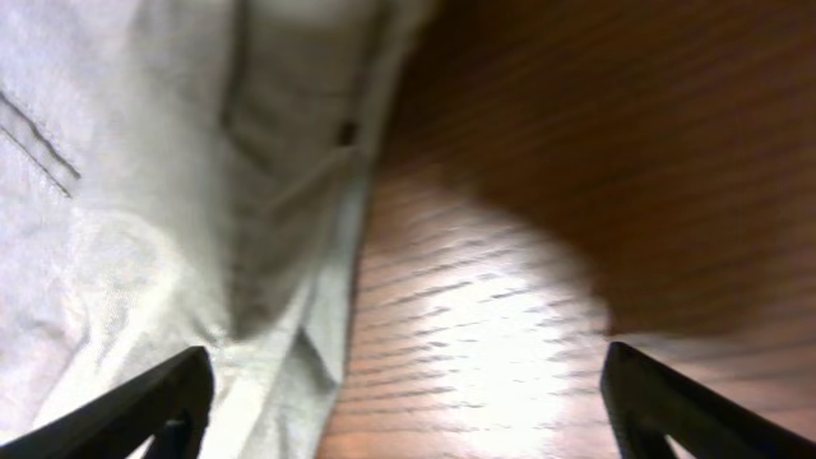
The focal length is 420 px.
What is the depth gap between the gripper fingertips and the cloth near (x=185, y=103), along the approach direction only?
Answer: 6 centimeters
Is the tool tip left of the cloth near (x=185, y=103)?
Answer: no
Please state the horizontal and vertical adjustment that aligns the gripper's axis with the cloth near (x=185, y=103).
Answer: left: 7 centimeters, up: 5 centimeters
